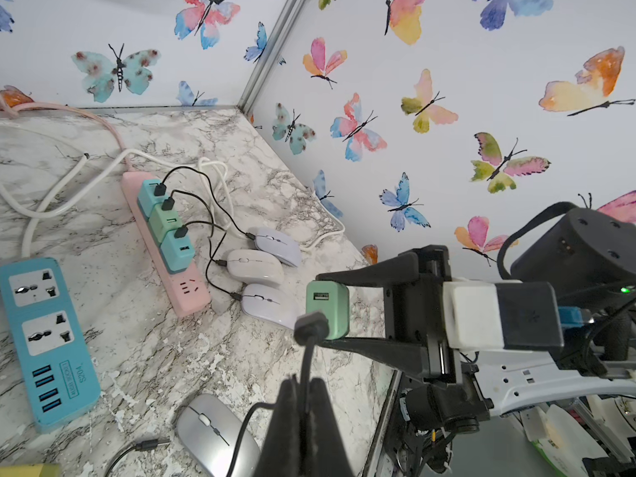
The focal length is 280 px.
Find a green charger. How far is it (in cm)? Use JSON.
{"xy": [326, 294], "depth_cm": 20.7}
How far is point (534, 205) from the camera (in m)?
0.587
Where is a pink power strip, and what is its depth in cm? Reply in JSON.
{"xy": [189, 295], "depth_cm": 38.7}
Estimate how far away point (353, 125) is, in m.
0.729
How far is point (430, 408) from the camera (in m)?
0.449
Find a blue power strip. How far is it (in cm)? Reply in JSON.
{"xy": [61, 379], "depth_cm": 26.5}
